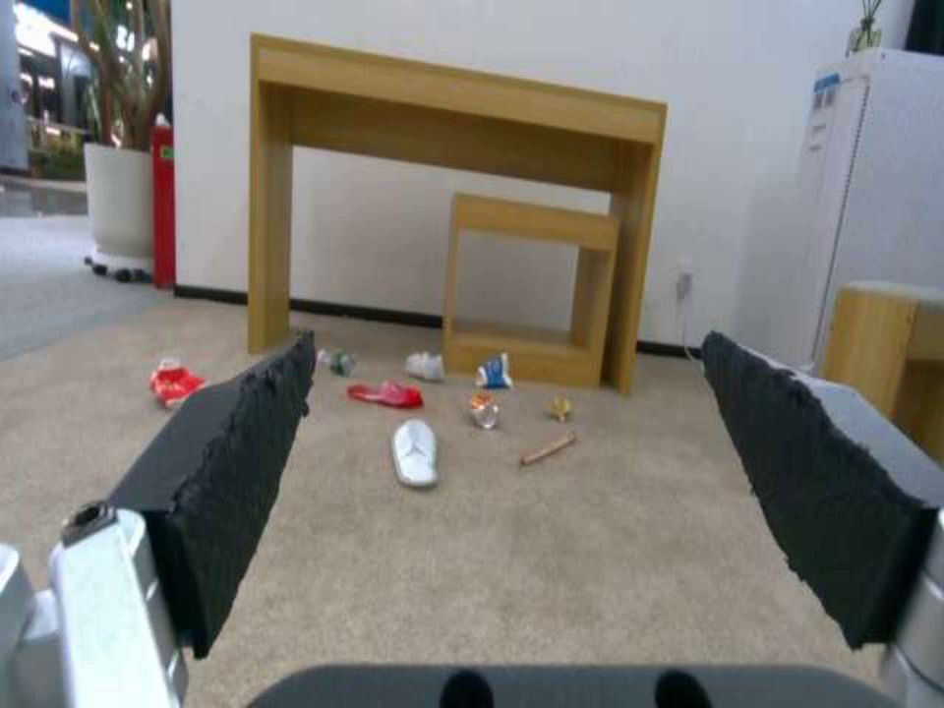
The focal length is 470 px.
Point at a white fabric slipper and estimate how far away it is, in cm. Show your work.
Pixel: (414, 441)
Opposite edges: (393, 453), (436, 452)
Apparent span = sqrt((436 - 393)^2 + (453 - 452)^2) = 43 px
Actual span: about 9.7 cm
Depth = focal length * actual span / apparent span = 470 * 9.7 / 43 = 106.0 cm
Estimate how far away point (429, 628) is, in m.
0.670
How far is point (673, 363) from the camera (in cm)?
227.0
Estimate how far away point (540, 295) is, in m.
2.275
